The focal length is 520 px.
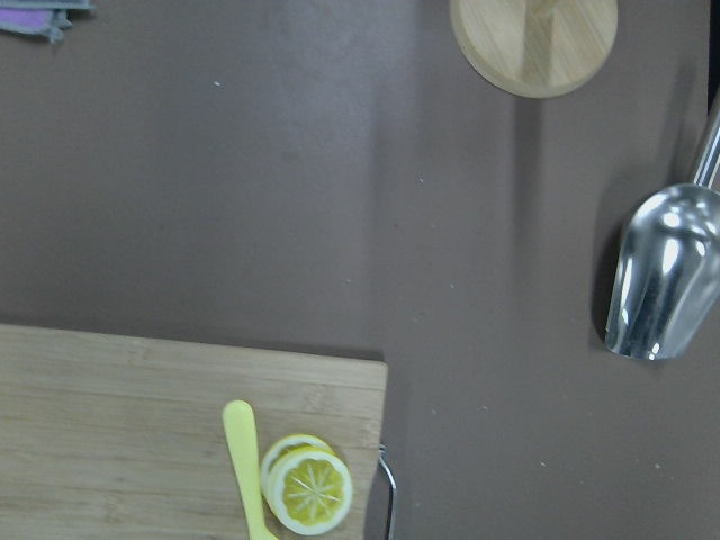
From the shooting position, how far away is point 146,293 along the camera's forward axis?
397 millimetres

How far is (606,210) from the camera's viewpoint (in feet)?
1.48

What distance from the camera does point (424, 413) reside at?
41.8 cm

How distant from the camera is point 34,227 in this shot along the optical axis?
1.280 feet

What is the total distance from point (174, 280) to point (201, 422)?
0.11 m

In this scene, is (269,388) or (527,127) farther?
(527,127)

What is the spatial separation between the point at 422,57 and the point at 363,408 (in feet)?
0.96

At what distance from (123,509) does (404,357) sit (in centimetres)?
23.2

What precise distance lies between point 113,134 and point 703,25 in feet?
1.73

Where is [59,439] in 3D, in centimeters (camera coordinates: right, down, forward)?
(-21.3, 12.1, 36.6)

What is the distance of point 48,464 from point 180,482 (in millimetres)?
91

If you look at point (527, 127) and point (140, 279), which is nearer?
point (140, 279)

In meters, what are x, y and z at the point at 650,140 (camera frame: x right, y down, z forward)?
(0.256, -0.114, 0.460)

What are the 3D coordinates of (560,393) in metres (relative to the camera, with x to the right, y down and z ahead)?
(0.166, 0.104, 0.433)

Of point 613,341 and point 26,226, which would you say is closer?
point 26,226

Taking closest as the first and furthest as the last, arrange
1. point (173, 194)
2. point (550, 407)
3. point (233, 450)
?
point (233, 450) < point (173, 194) < point (550, 407)

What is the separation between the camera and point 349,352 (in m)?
0.41

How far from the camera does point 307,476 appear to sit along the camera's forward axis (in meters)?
0.37

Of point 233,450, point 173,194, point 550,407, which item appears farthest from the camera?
point 550,407

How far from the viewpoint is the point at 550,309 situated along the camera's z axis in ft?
1.44

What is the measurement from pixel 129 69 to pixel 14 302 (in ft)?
0.65

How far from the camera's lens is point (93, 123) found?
401 millimetres

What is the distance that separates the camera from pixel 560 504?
42.7 cm
